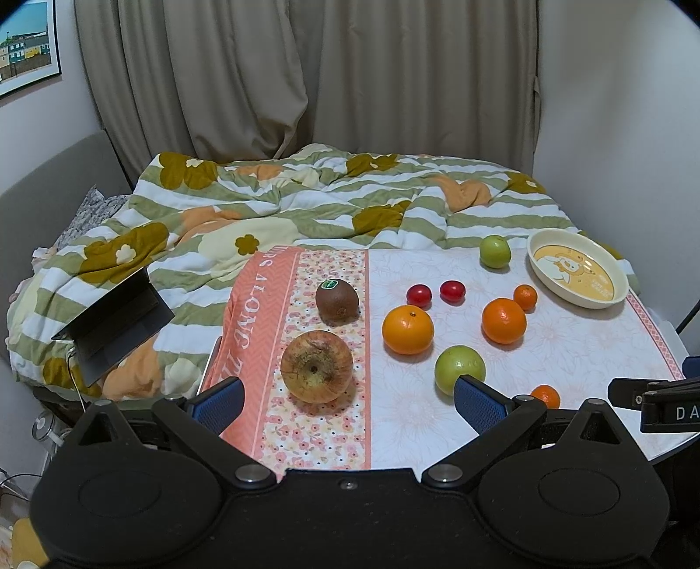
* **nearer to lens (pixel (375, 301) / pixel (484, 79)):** pixel (375, 301)
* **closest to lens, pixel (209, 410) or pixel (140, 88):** pixel (209, 410)
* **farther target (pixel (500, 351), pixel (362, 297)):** pixel (362, 297)
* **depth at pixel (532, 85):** 106.9cm
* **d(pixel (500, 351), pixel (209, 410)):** 35.0cm
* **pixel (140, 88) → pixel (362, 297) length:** 155.4cm
